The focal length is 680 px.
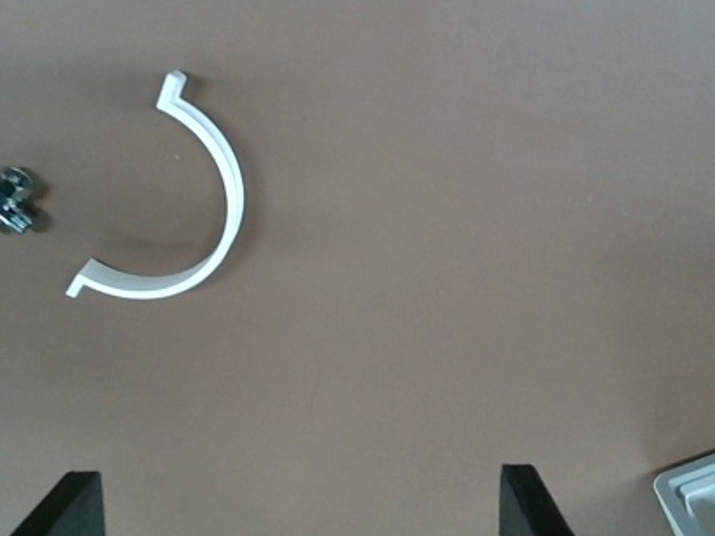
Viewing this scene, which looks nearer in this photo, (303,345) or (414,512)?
(303,345)

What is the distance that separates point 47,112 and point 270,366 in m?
0.260

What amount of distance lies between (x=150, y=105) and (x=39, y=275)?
17.1 centimetres

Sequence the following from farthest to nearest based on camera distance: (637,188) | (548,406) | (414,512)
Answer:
(414,512) > (548,406) > (637,188)

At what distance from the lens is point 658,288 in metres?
0.524

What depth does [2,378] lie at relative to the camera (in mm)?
572

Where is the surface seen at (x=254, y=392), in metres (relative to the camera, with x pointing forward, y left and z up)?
(0.570, 0.086, -0.104)

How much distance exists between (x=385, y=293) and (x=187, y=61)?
22.7cm

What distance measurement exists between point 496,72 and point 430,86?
46 millimetres

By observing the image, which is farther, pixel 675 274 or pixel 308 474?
pixel 308 474

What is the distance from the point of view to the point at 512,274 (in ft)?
1.712

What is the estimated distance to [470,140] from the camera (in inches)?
18.94

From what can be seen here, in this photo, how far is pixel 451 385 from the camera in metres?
0.563

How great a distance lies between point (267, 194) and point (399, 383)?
0.630 feet

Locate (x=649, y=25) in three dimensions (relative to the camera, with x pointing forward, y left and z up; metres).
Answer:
(0.446, -0.197, 0.164)

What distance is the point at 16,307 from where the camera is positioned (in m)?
0.544

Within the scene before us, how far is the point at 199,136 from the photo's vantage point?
0.467m

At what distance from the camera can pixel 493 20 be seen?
44.8 centimetres

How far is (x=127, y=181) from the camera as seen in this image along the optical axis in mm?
499

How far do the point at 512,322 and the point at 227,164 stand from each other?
25.3cm

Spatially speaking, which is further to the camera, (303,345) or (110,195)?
(303,345)

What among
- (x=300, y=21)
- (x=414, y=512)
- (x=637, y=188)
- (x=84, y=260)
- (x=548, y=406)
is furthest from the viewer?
(x=414, y=512)

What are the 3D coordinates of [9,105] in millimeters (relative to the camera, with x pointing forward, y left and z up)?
(478, 253, 118)
